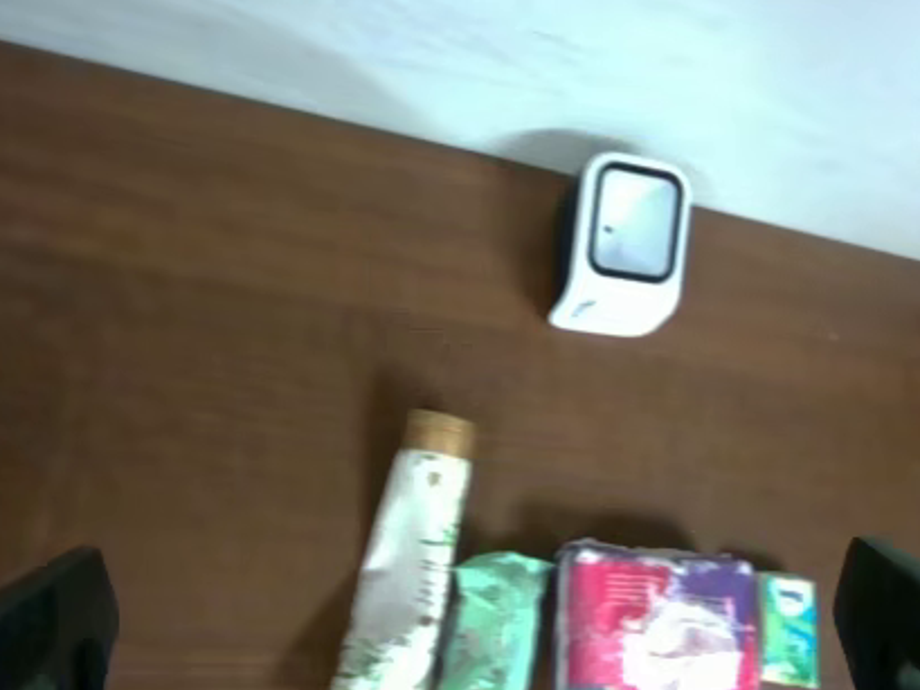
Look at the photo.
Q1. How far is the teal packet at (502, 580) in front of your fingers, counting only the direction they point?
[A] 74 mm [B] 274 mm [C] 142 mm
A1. B

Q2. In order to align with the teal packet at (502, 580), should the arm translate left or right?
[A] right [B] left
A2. A

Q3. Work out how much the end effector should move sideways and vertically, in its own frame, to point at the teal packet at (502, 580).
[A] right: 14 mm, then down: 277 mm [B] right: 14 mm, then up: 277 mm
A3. A

